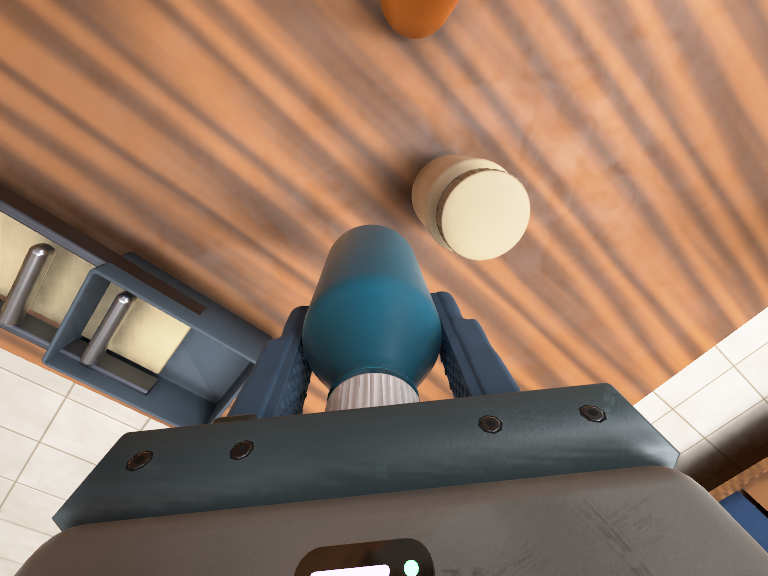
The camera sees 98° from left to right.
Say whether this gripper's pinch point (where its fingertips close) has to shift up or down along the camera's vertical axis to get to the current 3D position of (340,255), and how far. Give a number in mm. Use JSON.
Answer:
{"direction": "up", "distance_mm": 29}

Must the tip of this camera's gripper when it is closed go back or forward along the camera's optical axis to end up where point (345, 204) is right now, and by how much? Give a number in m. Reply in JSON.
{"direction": "forward", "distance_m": 0.148}

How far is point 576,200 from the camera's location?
12.64 inches

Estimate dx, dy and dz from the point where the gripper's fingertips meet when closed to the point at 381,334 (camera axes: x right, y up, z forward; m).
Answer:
(0.004, -0.001, -0.056)

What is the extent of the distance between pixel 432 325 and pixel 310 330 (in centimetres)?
4.5

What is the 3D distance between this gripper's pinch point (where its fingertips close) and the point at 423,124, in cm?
20.3

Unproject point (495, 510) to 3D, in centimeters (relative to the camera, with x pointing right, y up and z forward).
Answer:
(1.7, -3.4, 5.1)

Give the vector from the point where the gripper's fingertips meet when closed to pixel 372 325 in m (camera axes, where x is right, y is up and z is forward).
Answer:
(0.001, 0.002, -0.055)

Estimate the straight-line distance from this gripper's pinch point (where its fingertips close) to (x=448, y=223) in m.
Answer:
0.087

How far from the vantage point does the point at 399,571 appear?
0.044 metres

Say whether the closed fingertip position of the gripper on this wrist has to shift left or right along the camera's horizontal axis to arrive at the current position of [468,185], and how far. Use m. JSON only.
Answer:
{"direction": "right", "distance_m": 0.057}

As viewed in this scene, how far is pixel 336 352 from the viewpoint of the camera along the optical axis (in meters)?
0.108

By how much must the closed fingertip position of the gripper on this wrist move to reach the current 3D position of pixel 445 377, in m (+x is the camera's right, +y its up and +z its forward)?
(0.079, -0.093, 0.235)

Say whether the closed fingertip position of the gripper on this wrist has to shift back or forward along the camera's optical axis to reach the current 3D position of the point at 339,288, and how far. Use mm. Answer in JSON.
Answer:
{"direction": "back", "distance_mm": 43}

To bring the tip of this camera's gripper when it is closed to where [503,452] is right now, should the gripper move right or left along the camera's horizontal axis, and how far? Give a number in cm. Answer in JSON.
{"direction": "right", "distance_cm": 2.7}

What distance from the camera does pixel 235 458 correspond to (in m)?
0.065

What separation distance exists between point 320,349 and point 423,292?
0.044 meters

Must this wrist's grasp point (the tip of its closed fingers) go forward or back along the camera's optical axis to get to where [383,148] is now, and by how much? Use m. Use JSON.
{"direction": "forward", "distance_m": 0.130}

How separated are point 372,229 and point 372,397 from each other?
118mm

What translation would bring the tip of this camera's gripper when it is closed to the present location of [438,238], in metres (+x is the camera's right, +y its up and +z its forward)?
(0.045, 0.050, 0.080)
